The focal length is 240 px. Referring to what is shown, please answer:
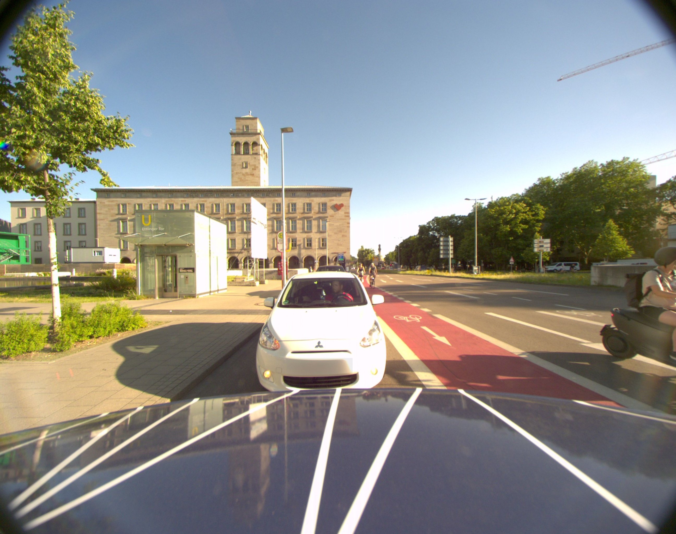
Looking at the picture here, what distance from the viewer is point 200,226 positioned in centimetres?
1178

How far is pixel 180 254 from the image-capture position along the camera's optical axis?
11.3m

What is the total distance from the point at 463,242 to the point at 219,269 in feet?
209

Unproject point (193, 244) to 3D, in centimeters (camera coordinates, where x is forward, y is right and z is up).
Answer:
(1130, -692, 120)

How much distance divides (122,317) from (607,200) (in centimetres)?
8133

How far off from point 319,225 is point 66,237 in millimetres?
62460

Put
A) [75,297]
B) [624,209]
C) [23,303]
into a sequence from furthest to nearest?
[624,209] > [75,297] > [23,303]

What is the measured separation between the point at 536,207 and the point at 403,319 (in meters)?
62.3

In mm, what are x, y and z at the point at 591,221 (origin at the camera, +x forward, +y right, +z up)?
(50797, 53922, 10226)

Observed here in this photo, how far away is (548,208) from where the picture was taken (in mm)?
52459

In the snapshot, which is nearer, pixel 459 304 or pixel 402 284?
pixel 459 304

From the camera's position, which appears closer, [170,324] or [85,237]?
[170,324]

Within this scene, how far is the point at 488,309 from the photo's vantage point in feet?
27.6

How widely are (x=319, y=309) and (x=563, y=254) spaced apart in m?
99.5

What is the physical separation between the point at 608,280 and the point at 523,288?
3404mm

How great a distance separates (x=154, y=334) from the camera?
5846 mm

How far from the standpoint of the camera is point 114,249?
151 feet

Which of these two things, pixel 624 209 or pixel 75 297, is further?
pixel 624 209

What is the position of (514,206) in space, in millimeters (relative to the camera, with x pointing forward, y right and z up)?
(52724, 38916, 13908)

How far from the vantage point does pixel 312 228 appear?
56.0 metres

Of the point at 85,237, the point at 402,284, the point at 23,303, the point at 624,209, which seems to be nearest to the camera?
the point at 23,303

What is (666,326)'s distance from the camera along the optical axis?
2947 mm

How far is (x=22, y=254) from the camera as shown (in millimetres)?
47392
